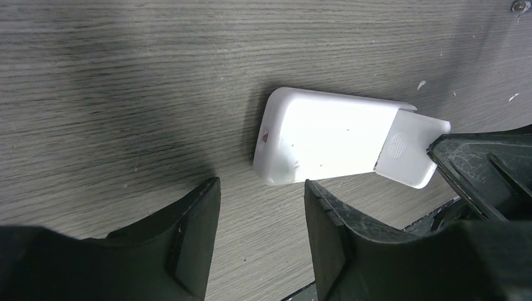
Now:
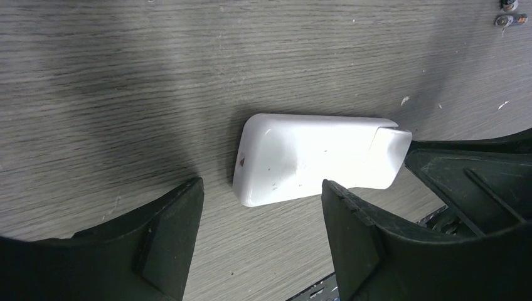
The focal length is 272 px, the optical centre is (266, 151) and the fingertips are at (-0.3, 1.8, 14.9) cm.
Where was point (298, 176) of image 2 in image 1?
[319, 155]
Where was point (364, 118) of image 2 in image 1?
[383, 100]
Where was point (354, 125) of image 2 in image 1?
[375, 106]
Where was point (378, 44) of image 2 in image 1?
[399, 22]
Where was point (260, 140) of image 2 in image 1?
[283, 115]
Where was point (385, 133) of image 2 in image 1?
[405, 116]
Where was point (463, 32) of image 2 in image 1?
[481, 16]
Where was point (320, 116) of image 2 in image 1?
[341, 94]
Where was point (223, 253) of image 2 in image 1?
[237, 237]
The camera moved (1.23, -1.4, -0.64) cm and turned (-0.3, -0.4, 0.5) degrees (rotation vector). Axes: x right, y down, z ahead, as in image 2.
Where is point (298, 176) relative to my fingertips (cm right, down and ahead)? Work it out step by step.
Same point in image 1: (319, 155)
Lens distortion: small
With the camera's turn undone = (319, 155) rotated by (0.3, 0.4, -0.5) degrees = (321, 153)
Disparity in x = 321 − 298 = 23 px
Pixels from centre = 321 − 266 = 55 px
Depth = (focal length × move right − pixels from centre × move ahead) ÷ disparity = (272 × 1.23 − 55 × (-0.64)) ÷ 23 = (334.56 − (-35.2)) ÷ 23 = 369.76 ÷ 23 = 16.1 cm
Right of the camera = (x − centre x) × depth ÷ focal length = (298 − 266) × 16.1 ÷ 272 = 1.9 cm
Down from the camera = (y − centre y) × depth ÷ focal length = (176 − 151) × 16.1 ÷ 272 = 1.5 cm
Offset = (right, down, depth) − fingertips = (1.9, 1.5, 16.1) − (-0.3, 1.8, 14.9) = (2.2, -0.3, 1.2) cm
Between the fingers? maybe
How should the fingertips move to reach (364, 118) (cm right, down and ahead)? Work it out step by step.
Same point in image 1: (383, 100)
Lens distortion: small
With the camera's turn undone = (383, 100) rotated by (0.3, 0.4, -0.5) degrees = (385, 97)
Disparity in x = 385 − 364 = 21 px
Pixels from centre = 385 − 266 = 119 px
Depth = (focal length × move right − pixels from centre × move ahead) ÷ disparity = (272 × 1.23 − 119 × (-0.64)) ÷ 21 = (334.56 − (-76.16)) ÷ 21 = 410.72 ÷ 21 = 19.6 cm
Right of the camera = (x − centre x) × depth ÷ focal length = (364 − 266) × 19.6 ÷ 272 = 7.1 cm
Down from the camera = (y − centre y) × depth ÷ focal length = (118 − 151) × 19.6 ÷ 272 = -2.4 cm
Offset = (right, down, depth) − fingertips = (7.1, -2.4, 19.6) − (-0.3, 1.8, 14.9) = (7.4, -4.2, 4.7) cm
Between the fingers? no
